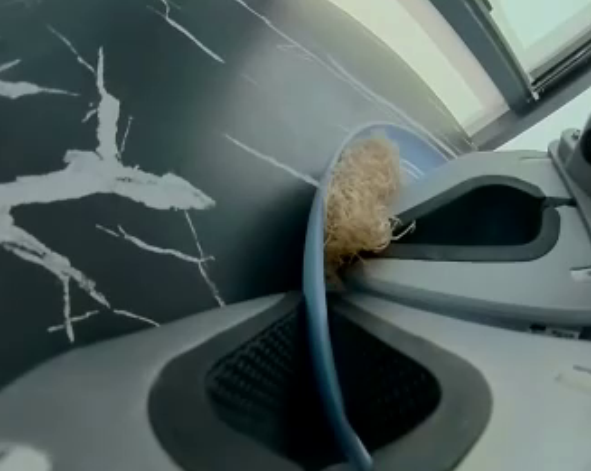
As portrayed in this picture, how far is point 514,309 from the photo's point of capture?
0.252 ft

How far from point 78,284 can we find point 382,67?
1.371 ft

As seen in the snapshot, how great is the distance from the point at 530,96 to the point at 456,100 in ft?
0.91

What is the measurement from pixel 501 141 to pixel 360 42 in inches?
32.45

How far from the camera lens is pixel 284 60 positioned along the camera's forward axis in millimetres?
186

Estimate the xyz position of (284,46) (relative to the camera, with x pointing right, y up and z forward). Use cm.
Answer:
(-1.1, 16.0, 19.5)

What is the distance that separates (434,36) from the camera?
0.57m

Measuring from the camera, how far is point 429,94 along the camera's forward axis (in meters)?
0.45

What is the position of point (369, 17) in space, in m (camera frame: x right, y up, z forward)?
(0.199, 0.576, 0.559)

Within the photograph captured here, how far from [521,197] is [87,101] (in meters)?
0.19

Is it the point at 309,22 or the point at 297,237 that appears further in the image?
the point at 309,22

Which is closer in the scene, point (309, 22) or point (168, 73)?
point (168, 73)

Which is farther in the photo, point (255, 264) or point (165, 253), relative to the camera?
point (255, 264)

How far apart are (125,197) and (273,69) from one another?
143 mm

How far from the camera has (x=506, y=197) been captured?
10.5 cm

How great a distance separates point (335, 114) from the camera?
0.656 feet

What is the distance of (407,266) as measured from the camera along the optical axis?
0.10m

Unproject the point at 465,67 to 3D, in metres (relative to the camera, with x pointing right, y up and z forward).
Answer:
(0.534, 0.496, 0.644)

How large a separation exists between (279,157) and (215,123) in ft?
0.13

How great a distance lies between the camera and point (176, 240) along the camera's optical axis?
0.10 m

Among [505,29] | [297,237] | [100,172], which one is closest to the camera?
[100,172]

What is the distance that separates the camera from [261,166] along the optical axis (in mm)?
137

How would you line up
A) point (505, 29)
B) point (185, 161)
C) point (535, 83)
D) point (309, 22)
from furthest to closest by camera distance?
1. point (535, 83)
2. point (505, 29)
3. point (309, 22)
4. point (185, 161)
